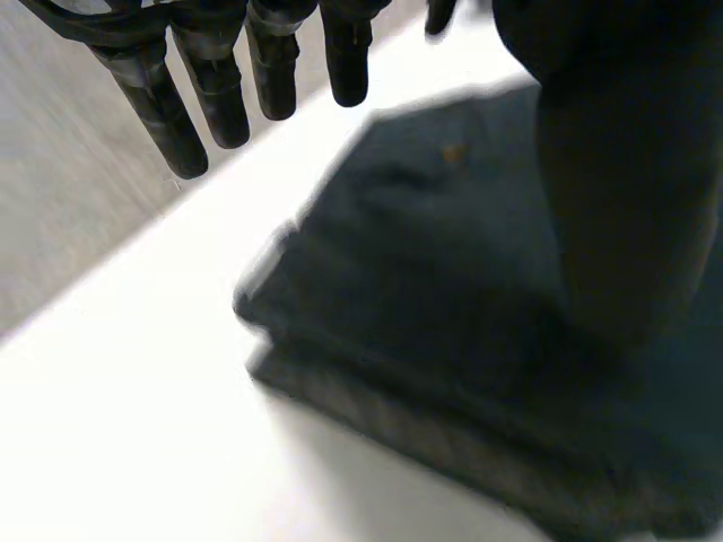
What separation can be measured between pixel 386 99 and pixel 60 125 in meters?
0.393

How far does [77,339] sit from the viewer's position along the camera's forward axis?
0.405 m

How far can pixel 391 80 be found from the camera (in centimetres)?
54.4

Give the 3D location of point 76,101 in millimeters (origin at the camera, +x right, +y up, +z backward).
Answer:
(-347, 211, -533)

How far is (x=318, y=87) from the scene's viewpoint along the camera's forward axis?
725 mm

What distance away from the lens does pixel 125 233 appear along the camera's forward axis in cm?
59.7

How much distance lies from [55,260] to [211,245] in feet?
0.929

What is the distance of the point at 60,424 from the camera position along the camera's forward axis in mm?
305

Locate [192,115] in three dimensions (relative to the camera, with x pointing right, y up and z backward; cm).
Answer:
(-23.7, 22.3, -61.6)

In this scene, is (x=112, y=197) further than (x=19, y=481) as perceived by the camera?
Yes

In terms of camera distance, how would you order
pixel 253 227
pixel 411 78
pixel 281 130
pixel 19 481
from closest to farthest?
pixel 19 481, pixel 253 227, pixel 411 78, pixel 281 130

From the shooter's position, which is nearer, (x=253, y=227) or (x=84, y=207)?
(x=253, y=227)

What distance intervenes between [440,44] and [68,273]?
1.840ft

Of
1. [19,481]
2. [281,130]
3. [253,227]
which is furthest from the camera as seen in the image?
[281,130]

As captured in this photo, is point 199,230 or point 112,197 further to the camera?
point 112,197

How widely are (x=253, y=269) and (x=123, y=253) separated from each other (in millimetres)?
295

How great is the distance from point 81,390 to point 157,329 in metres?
0.068

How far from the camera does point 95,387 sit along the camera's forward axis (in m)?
0.320

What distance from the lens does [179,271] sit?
0.409 meters

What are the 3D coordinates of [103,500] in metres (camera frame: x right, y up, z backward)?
(-0.138, -0.121, -0.234)

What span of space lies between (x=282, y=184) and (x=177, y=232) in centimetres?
14.2

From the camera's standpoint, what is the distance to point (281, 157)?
0.522 meters

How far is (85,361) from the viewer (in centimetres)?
36.0
